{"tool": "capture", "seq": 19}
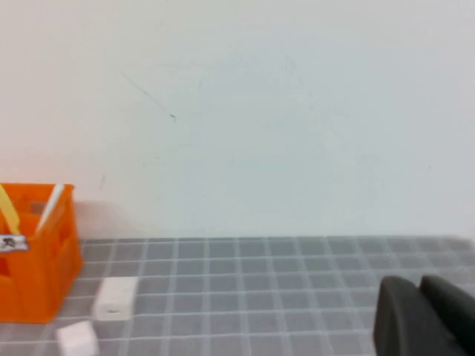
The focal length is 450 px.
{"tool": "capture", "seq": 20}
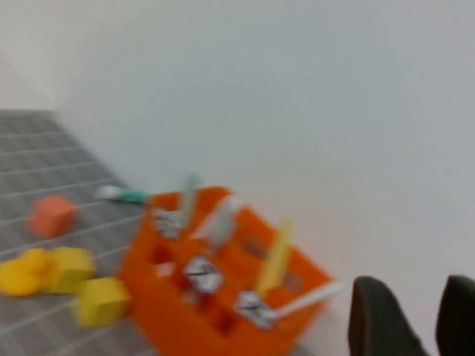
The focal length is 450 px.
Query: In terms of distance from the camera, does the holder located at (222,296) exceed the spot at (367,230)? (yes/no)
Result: no
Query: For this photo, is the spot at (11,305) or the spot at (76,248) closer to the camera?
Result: Going with the spot at (11,305).
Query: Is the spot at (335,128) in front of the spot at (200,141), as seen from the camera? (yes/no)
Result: yes
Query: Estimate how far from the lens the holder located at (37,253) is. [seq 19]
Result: About 0.50 metres from the camera.
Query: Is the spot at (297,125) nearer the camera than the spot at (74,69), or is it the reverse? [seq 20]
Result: That's the spot at (297,125).
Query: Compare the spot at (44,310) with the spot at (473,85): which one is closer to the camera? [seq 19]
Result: Closer: the spot at (44,310)
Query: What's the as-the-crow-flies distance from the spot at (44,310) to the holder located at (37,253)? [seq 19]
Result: Around 0.08 metres.
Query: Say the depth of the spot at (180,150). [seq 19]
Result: Depth: 0.65 metres.
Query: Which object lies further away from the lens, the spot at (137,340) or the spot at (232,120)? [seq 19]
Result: the spot at (232,120)
